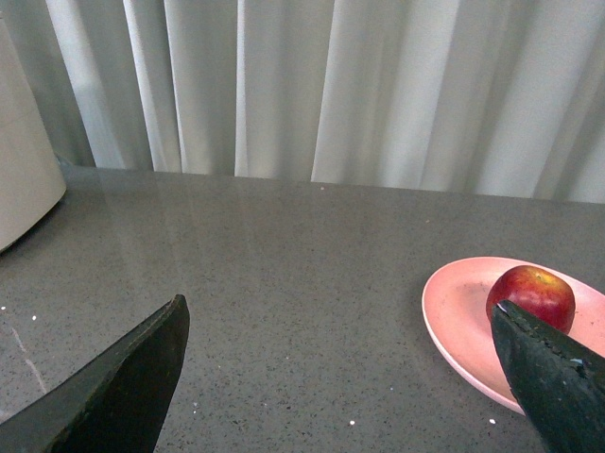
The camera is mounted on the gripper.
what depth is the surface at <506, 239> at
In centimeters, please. Approximately 57.4 centimeters.
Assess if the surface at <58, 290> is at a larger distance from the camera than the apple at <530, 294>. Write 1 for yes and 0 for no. 1
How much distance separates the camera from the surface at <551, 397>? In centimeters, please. Approximately 7.9 centimeters.
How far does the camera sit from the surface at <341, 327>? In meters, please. Its depth is about 0.417 meters.
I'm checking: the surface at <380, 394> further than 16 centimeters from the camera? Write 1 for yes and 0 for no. 1
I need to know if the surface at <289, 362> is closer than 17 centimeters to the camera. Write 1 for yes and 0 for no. 0
